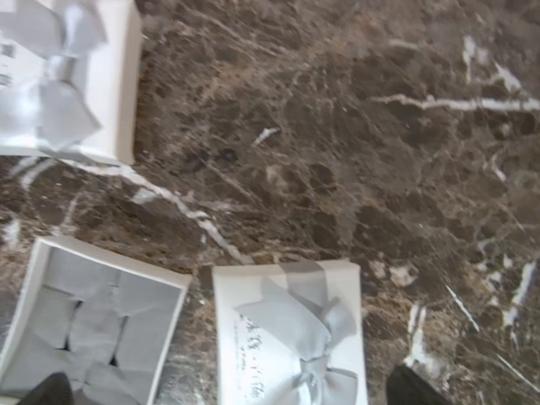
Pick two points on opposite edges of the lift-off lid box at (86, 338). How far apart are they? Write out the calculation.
True size ~ 7.0 cm
Endpoints: (13, 315), (163, 364)
Apparent size = sqrt((163 - 13)**2 + (364 - 315)**2) = 158 px
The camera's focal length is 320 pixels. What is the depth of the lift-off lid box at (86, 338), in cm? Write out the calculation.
Distance from the camera = focal length * true size / apparent size = 320 * 7.0 / 158 = 14.2 cm
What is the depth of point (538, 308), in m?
0.188
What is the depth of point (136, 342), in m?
0.149
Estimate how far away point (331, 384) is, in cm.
15.1
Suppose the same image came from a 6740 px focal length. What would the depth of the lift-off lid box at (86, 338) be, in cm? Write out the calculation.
Distance from the camera = focal length * true size / apparent size = 6740 * 7.0 / 158 = 298.6 cm
